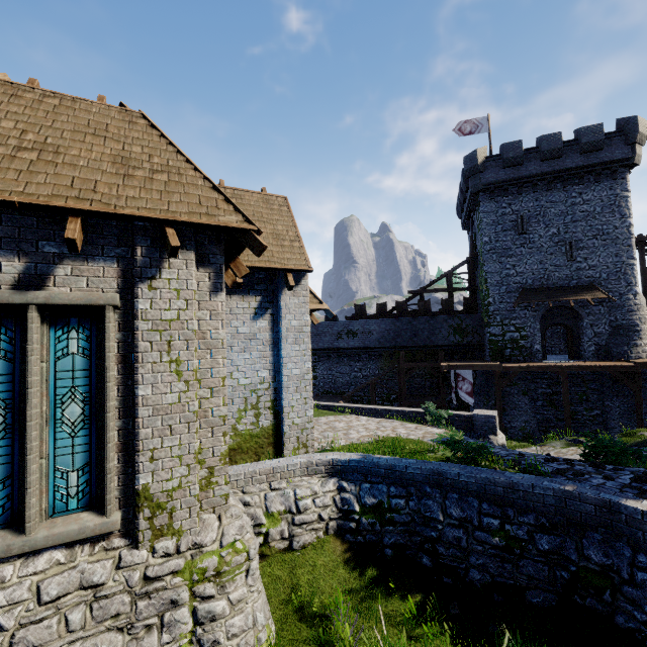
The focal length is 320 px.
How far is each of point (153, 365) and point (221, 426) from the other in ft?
5.68

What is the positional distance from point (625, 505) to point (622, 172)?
92.0 feet

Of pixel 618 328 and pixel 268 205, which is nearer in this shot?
pixel 268 205

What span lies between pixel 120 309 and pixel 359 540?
7.13m

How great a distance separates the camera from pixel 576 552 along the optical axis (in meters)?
6.01

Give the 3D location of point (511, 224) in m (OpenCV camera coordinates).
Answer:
(14.92, -7.84, 25.73)

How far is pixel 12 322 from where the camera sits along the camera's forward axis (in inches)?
203

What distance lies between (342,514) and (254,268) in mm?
6804

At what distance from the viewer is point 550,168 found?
24.6 m

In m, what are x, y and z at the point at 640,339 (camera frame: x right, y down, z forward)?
(22.15, 1.10, 22.61)

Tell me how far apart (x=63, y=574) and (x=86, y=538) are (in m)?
0.49

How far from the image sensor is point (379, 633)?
622 centimetres

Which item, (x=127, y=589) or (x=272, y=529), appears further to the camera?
(x=272, y=529)

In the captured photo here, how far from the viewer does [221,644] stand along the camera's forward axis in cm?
548

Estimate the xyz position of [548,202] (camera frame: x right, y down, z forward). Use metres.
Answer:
(17.35, -9.32, 24.95)

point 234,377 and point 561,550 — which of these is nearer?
point 561,550

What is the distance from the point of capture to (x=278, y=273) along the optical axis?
9992mm

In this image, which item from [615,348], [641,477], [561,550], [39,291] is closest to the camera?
[39,291]

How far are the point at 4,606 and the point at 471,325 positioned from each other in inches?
1169

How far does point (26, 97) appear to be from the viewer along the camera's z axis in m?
6.38

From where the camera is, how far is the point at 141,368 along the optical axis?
558 cm

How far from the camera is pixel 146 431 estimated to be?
219 inches

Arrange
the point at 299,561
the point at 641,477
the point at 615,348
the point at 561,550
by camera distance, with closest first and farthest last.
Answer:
the point at 561,550
the point at 299,561
the point at 641,477
the point at 615,348
